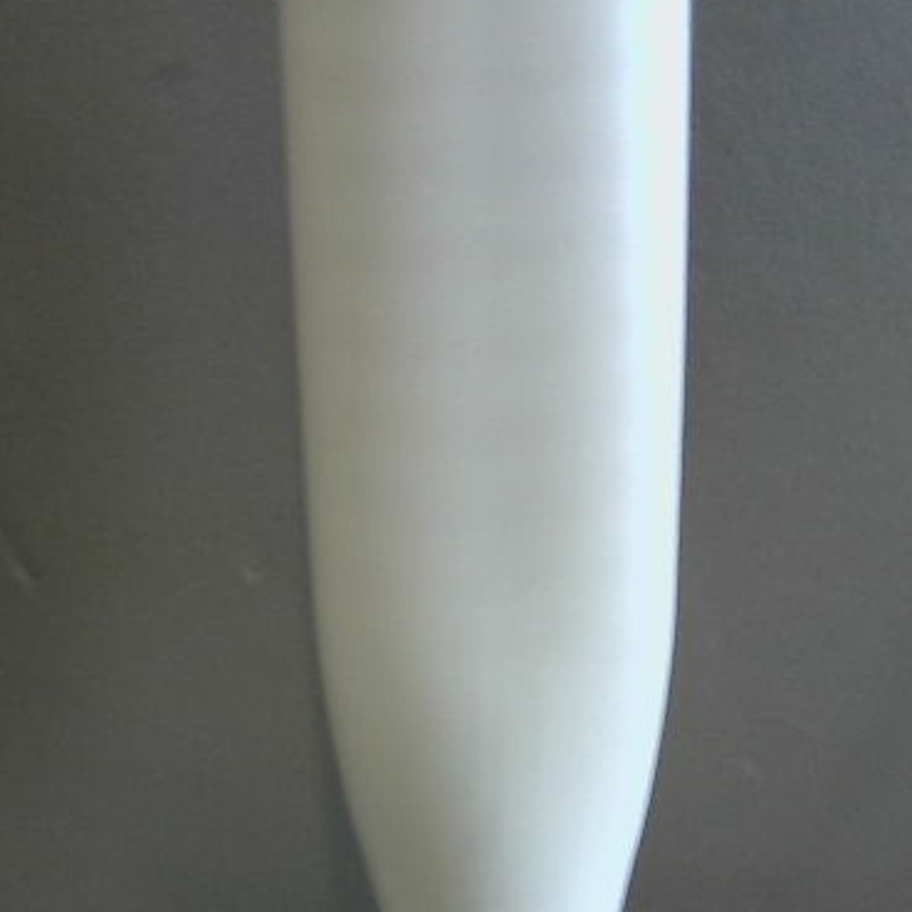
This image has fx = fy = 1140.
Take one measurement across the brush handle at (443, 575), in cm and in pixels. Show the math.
Real span ≈ 3.6 cm
Edge pixels: (315, 575), (673, 575)
Apparent span = 673 − 315 = 358 px
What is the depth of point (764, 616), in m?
0.230
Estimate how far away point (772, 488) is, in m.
0.222
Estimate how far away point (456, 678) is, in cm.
10.7
